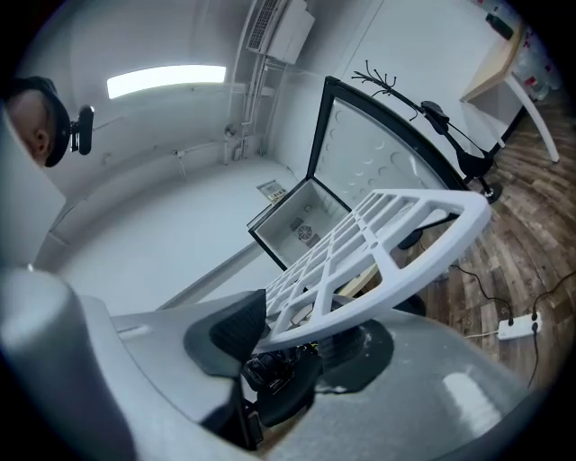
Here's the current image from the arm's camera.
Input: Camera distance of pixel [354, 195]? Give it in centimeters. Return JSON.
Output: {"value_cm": 47}
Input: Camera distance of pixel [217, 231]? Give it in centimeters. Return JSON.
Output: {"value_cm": 152}
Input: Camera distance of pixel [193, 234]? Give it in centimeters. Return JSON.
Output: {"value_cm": 140}
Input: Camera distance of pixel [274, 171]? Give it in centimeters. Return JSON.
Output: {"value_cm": 248}
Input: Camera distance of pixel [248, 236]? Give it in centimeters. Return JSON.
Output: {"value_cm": 163}
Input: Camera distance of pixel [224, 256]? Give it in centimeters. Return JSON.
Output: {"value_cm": 140}
